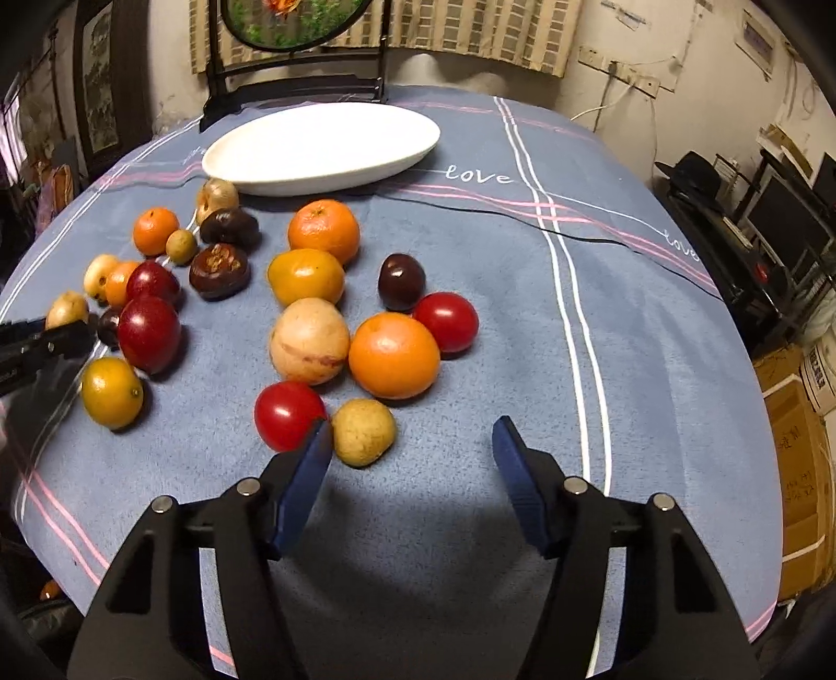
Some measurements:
[INFO] the red fruit seen at x=286, y=411 to the white oval plate seen at x=340, y=145 straight line: 32.5 cm
[INFO] distance from the small tan round fruit seen at x=364, y=426 to the orange fruit seen at x=393, y=355: 3.0 cm
[INFO] true width of the orange fruit seen at x=393, y=355: 3.8 cm
